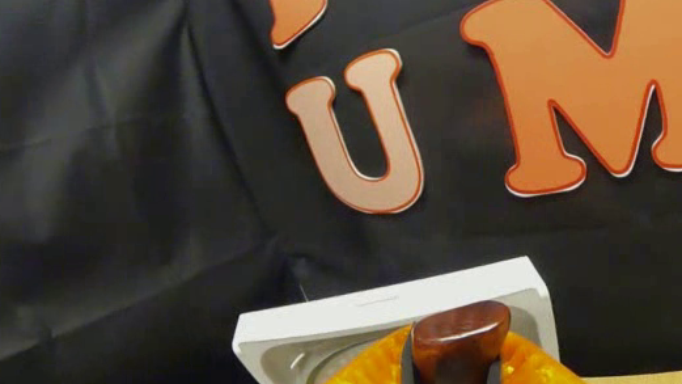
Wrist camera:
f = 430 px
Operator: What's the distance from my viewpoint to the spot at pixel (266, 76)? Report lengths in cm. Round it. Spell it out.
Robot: Eighty-nine centimetres.
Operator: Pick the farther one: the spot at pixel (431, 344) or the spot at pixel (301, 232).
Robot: The spot at pixel (301, 232).
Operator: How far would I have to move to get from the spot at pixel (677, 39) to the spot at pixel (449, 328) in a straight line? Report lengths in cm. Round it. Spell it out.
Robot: Fifty-two centimetres.
